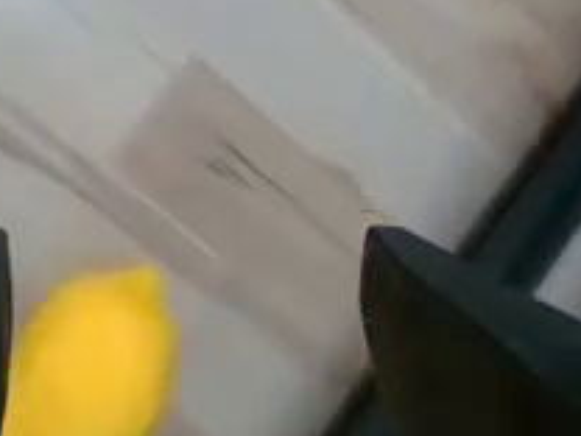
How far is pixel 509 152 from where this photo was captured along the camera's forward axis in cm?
32.2

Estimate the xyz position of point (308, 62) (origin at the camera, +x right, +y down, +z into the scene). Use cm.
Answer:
(0.5, -5.0, 29.6)

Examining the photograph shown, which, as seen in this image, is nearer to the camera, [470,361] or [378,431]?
[470,361]

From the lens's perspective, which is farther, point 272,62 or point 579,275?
point 579,275

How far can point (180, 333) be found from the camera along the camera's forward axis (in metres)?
0.284

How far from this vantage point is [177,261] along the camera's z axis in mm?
283

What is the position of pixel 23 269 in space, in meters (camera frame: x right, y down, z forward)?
(-0.080, 0.016, 0.266)

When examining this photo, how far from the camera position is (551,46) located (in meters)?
0.326

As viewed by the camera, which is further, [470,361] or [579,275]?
[579,275]

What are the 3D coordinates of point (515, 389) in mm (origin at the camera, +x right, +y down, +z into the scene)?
(17, 14, 80)

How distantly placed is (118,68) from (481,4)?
0.413 ft

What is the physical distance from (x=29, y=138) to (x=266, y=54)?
0.264 ft

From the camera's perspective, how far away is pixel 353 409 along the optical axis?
0.298 metres

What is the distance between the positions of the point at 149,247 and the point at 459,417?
0.653ft

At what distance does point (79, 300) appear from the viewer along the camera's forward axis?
0.243m

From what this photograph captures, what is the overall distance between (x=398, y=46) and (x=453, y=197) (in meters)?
0.053

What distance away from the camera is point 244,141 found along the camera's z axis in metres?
0.289

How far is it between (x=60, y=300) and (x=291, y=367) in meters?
0.085

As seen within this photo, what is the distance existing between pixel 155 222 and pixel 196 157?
0.079 ft

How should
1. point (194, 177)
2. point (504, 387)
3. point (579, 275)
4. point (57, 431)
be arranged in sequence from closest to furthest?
point (504, 387), point (57, 431), point (194, 177), point (579, 275)

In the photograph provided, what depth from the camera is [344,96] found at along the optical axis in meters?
0.300

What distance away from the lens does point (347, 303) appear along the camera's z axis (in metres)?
0.303

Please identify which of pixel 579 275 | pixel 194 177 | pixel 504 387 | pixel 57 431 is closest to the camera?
pixel 504 387
